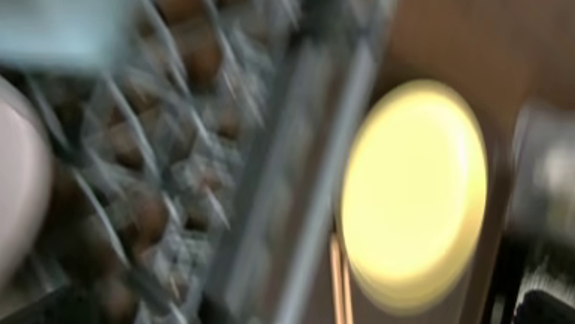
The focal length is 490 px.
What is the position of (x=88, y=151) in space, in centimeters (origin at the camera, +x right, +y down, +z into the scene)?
(-10.9, -0.6, 27.0)

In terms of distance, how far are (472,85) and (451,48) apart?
0.162ft

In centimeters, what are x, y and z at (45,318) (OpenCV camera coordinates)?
(-4.0, 2.6, 8.3)

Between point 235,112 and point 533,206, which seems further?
point 533,206

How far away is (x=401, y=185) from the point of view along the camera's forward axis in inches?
16.92

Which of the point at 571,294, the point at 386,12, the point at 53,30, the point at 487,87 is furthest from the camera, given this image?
the point at 571,294

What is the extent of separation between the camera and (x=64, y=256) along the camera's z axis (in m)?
0.27

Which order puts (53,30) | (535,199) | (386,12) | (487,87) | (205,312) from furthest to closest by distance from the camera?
(535,199) > (487,87) > (205,312) > (386,12) > (53,30)

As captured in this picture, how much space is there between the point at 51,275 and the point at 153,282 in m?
0.06

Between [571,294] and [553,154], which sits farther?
[571,294]

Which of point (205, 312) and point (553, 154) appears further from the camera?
point (553, 154)

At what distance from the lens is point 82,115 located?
266 millimetres

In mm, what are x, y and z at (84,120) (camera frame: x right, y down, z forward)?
(-110, -23, 266)

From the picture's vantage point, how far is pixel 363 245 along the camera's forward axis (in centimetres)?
41.0

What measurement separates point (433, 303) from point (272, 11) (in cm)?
32.1

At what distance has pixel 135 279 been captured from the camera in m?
0.30

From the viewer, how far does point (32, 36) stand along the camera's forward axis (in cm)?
17.7

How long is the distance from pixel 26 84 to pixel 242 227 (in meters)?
0.14

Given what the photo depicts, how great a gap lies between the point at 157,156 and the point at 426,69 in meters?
0.27

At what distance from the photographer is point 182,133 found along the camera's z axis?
300 mm

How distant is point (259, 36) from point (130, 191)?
0.13 m

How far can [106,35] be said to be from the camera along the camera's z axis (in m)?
0.19

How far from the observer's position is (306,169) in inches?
10.75
